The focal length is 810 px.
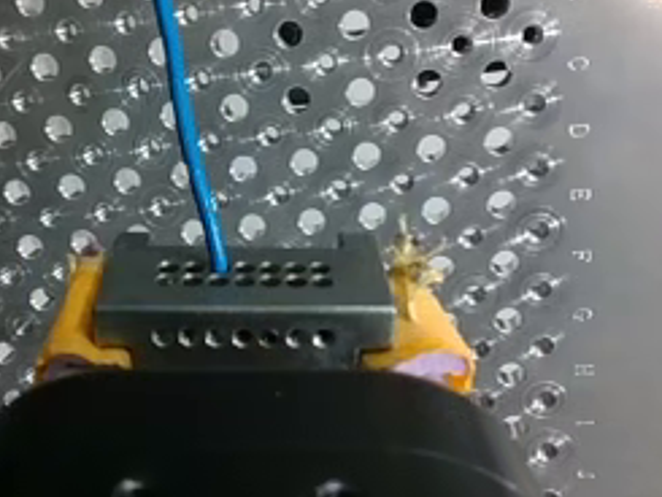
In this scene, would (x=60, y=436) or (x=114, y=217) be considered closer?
(x=60, y=436)

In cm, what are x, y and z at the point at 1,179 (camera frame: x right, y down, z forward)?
(-11.4, -2.4, 26.9)

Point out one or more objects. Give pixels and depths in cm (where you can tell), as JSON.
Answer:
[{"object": "blue cable", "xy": [179, 68]}, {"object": "black connector", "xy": [236, 293], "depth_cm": 11.8}]

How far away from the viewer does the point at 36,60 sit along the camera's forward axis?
0.255m

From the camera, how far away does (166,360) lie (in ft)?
0.389

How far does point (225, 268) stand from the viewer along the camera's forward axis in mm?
124

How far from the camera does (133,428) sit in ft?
0.256

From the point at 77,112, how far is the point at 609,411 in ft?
0.671

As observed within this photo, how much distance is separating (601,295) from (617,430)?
5.0cm

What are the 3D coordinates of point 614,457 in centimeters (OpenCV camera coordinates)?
(9.6, 7.2, 29.2)

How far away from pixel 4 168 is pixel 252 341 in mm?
186

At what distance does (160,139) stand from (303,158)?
48 millimetres

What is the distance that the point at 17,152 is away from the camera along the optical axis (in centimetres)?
26.6

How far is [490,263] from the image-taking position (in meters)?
0.271

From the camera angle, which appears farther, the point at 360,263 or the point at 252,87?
the point at 252,87

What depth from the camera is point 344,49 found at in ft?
0.821

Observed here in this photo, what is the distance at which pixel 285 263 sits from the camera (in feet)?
0.416

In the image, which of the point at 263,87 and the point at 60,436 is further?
the point at 263,87
